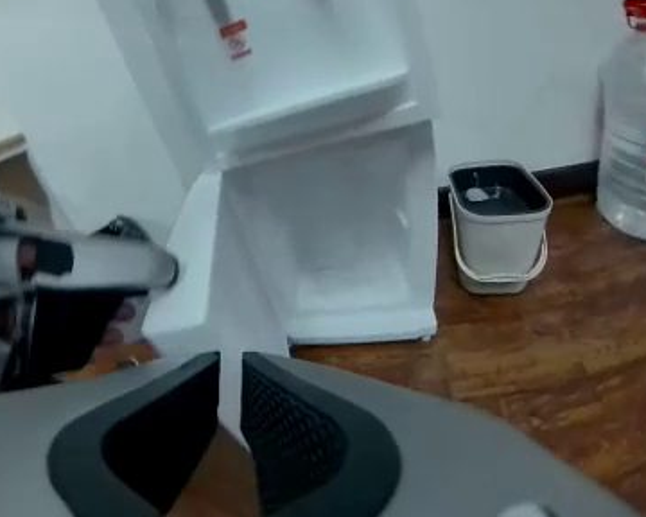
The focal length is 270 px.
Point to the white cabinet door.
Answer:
(209,246)

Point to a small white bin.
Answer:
[501,219]

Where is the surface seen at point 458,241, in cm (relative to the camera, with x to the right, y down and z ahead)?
(26.8, -2.9, 54.1)

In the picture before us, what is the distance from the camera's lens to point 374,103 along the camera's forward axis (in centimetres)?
25.8

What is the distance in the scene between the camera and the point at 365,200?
1.247 ft

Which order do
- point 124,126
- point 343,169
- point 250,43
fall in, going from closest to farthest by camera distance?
point 250,43 → point 343,169 → point 124,126

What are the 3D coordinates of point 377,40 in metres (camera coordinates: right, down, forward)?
(0.073, -0.226, 0.243)

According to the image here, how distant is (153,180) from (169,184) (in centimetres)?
4.4

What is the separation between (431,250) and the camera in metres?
0.428

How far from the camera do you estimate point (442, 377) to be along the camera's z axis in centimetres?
44.4

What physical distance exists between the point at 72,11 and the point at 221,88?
484mm

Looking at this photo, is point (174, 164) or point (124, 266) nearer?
point (124, 266)

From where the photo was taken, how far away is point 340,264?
0.457 meters

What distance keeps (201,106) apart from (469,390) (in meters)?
0.566

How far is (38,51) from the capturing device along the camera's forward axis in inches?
11.35

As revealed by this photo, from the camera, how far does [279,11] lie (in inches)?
8.82

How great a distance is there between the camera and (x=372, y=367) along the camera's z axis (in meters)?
0.485

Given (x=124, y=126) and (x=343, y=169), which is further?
(x=124, y=126)

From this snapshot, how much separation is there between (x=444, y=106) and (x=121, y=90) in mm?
714
